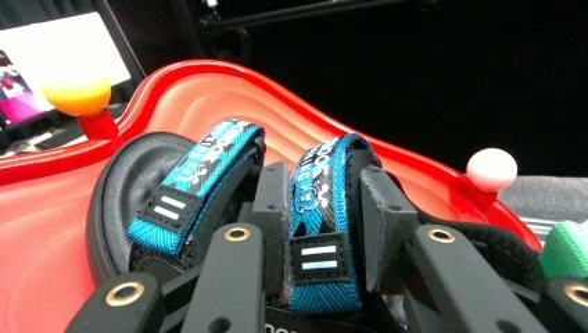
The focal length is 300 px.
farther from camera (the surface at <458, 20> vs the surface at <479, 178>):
The surface at <458, 20>
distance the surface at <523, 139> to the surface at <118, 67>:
77.2 inches
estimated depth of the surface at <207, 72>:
10.3 inches
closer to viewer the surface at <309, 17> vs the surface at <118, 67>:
The surface at <309, 17>
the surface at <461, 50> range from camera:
46.5 inches
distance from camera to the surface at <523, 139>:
50.9 inches
